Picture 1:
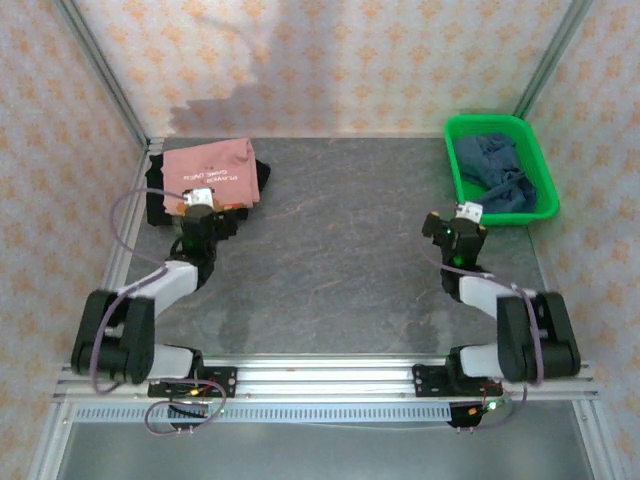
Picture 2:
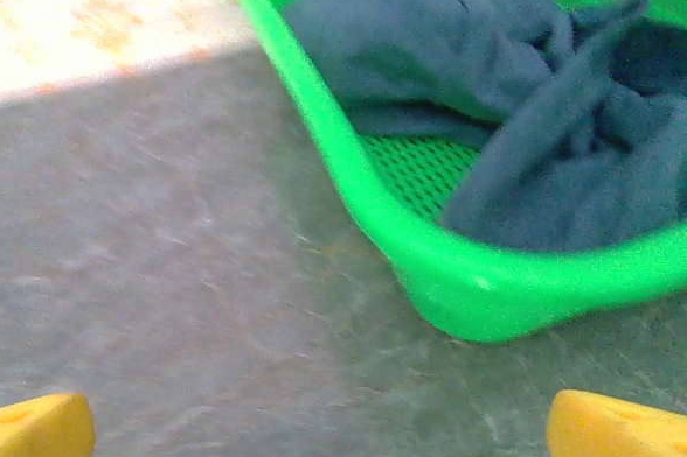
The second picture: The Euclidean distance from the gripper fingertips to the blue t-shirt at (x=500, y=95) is 0.217m.
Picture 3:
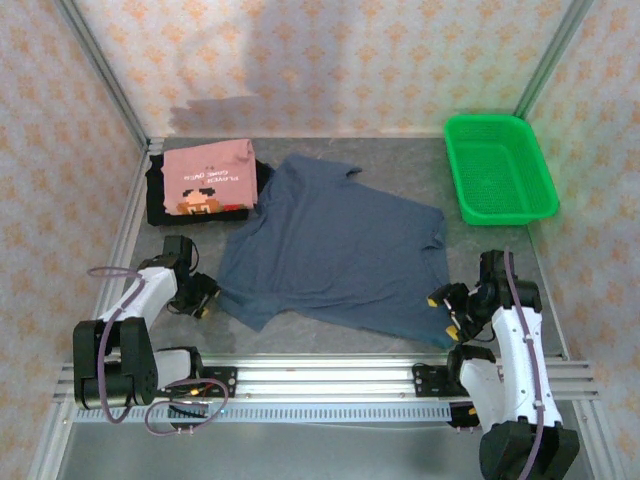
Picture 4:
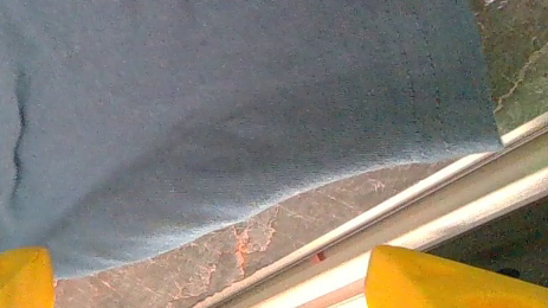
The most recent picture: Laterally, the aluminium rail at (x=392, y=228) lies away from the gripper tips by 0.074m to the right.
